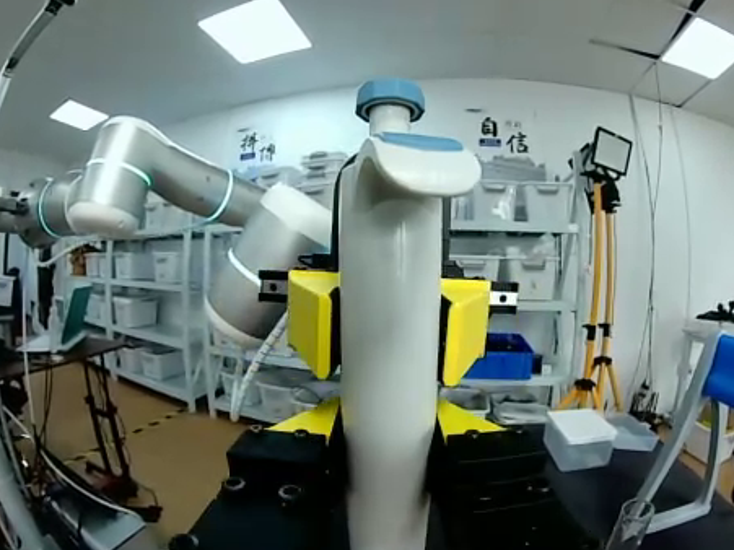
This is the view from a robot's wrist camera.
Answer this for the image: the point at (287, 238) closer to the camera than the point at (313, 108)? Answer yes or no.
yes
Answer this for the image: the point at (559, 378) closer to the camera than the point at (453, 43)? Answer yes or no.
yes
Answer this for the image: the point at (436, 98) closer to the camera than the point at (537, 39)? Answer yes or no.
no
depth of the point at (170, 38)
Depth: 1.66 meters.
